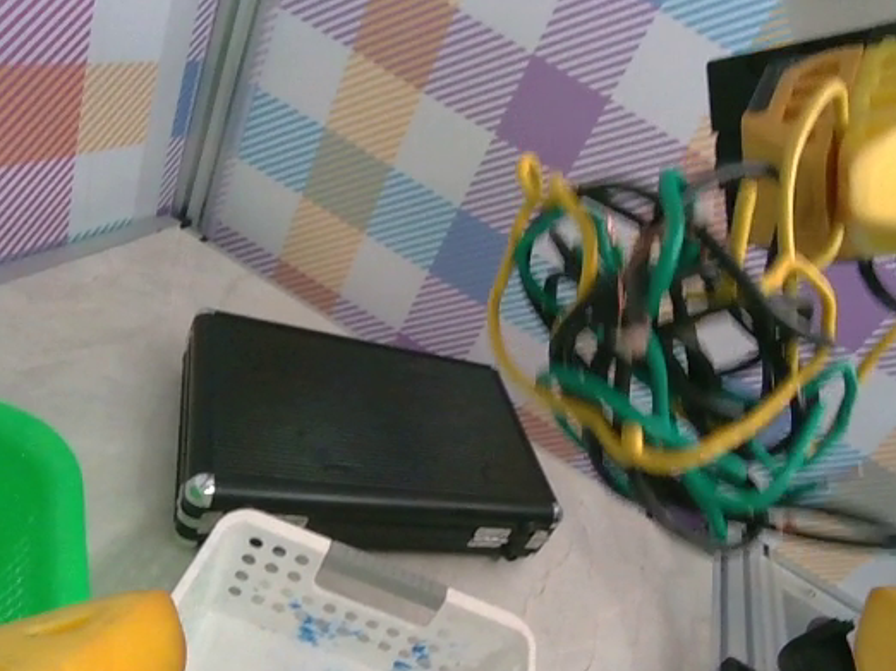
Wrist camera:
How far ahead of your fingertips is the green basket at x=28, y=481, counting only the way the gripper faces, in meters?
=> I'd say 0.228 meters.
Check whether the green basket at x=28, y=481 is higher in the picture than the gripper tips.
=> Yes.
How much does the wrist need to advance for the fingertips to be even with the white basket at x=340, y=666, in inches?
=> That'd be 9.7 inches.
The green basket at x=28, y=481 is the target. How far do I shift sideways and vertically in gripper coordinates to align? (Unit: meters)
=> To line the gripper up with the green basket at x=28, y=481 in its own frame, it should move 0.259 meters left and 0.136 meters down.
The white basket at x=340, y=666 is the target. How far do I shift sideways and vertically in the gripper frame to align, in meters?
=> The alignment correction needed for the white basket at x=340, y=666 in the gripper's own frame is 0.114 meters left and 0.297 meters down.
